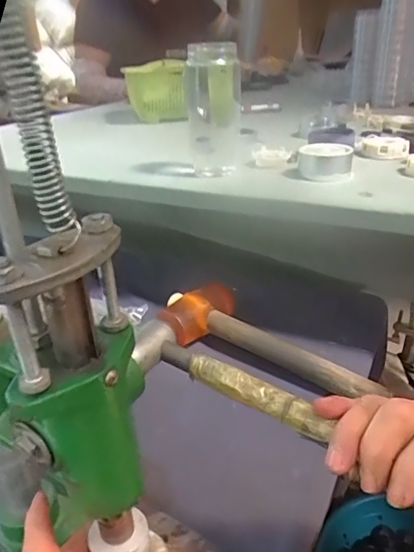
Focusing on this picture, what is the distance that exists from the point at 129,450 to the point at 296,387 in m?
0.31

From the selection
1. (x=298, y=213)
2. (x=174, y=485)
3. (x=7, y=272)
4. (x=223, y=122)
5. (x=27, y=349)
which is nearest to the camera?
(x=7, y=272)

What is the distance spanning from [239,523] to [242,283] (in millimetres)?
406

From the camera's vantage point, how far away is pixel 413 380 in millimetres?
922

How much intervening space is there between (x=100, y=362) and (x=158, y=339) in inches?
3.38

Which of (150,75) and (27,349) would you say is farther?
(150,75)

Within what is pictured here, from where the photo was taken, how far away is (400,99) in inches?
43.01

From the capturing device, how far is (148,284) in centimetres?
82.1

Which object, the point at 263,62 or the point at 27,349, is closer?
the point at 27,349

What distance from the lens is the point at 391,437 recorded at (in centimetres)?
24.6

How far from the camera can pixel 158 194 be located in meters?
0.64

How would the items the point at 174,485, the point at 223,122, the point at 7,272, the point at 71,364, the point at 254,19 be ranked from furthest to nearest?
the point at 254,19 > the point at 223,122 > the point at 174,485 > the point at 71,364 > the point at 7,272

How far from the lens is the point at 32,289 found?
0.20m

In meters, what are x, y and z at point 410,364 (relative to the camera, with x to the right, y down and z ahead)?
(0.422, 0.183, 0.991)

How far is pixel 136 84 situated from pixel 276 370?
0.72m

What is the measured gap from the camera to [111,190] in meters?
0.67

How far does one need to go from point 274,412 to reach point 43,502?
0.539ft

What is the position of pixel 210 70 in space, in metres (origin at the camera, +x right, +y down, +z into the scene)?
(0.004, -0.243, 0.578)

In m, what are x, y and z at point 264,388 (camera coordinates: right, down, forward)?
(0.035, 0.069, 0.293)

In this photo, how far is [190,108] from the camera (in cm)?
64.9

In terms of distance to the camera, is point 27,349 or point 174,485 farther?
point 174,485

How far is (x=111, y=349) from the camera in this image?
0.25 metres

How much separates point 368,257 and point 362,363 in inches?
5.15
